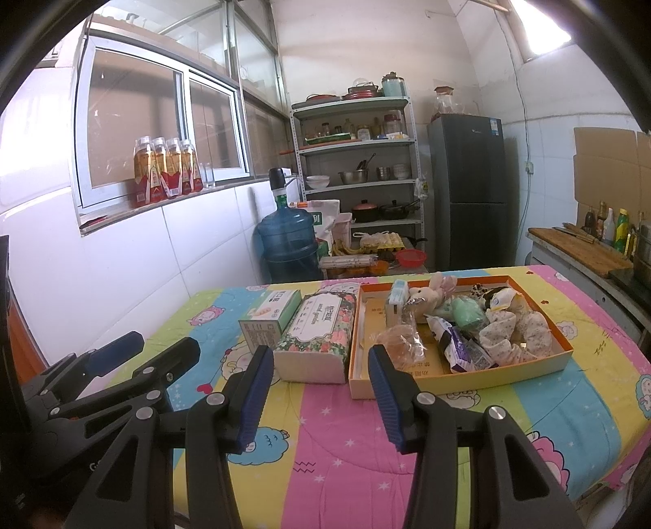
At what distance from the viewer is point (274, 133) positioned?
1.87 meters

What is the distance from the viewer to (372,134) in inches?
77.61

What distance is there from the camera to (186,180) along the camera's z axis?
0.63 m

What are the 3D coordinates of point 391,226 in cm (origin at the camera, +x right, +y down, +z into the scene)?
(61.6, -51.3, 213.6)

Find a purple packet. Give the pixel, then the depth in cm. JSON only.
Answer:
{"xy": [460, 352], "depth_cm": 24.7}

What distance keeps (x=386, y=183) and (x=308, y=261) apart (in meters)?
1.25

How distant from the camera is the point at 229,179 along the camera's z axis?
107.0cm

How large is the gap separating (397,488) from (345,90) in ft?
8.60

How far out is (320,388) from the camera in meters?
0.29

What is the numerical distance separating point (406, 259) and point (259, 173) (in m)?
1.09

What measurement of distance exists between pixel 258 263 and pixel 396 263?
0.73 metres

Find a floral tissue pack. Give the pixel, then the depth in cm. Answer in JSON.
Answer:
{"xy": [322, 334], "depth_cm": 29.3}

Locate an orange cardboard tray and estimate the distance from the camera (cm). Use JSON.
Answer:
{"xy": [468, 377], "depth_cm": 22.2}

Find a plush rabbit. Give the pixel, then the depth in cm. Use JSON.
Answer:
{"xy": [427, 295], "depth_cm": 31.4}

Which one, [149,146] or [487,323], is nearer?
[487,323]

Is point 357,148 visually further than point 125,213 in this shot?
Yes

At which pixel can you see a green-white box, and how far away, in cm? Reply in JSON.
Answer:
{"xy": [271, 315], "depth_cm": 33.3}

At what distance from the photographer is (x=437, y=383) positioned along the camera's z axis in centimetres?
23.2

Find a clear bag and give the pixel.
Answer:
(401, 340)

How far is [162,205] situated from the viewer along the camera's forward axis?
539 millimetres

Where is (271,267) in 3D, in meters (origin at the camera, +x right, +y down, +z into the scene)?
(-0.249, -0.083, 1.190)

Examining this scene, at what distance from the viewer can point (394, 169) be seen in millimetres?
2069

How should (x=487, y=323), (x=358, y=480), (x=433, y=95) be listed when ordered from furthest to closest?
1. (x=433, y=95)
2. (x=487, y=323)
3. (x=358, y=480)
